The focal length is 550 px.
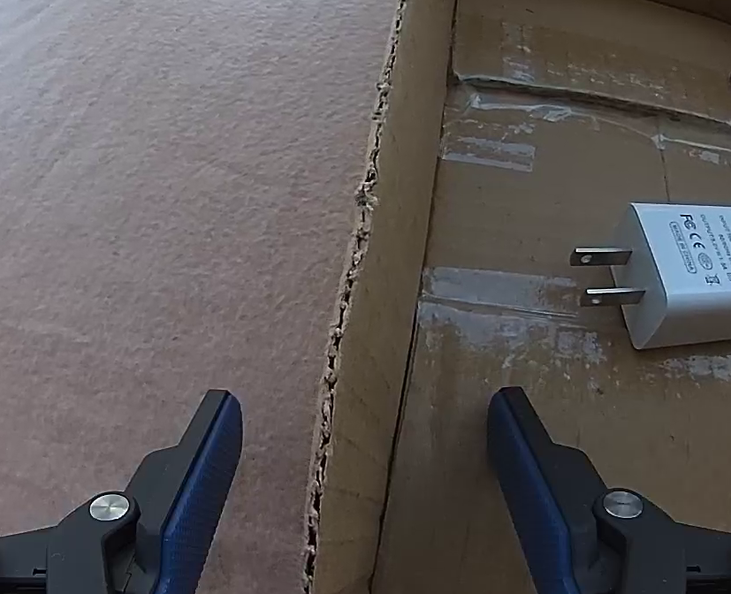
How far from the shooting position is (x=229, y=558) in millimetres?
120

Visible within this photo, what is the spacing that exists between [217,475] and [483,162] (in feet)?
0.379

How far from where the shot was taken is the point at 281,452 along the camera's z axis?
131mm

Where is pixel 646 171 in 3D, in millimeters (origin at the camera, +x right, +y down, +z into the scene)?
(92, -40, 156)

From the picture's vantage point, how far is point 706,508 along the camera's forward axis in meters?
0.113

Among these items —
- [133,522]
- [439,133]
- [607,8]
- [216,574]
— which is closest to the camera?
[133,522]

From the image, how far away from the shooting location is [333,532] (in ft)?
0.238

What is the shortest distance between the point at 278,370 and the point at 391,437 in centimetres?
3.6

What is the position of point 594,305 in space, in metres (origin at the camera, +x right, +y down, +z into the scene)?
(0.061, 0.003, 0.136)

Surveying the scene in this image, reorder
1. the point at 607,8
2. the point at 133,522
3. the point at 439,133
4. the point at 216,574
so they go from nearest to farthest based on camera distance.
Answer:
the point at 133,522 → the point at 216,574 → the point at 439,133 → the point at 607,8

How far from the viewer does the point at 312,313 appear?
0.475 feet

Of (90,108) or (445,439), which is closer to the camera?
(445,439)

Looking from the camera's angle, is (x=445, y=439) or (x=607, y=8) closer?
(x=445, y=439)

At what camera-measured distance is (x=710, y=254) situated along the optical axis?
0.118m

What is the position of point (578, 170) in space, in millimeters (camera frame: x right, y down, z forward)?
(67, -39, 157)

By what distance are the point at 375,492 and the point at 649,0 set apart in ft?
0.757

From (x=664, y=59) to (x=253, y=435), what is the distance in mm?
199

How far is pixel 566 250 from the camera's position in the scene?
14.6cm

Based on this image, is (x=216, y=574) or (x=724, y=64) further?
(x=724, y=64)

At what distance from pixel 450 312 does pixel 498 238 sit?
27mm

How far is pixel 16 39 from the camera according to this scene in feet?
0.670

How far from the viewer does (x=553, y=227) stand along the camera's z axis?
14.9 cm

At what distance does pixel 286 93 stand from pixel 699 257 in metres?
0.140
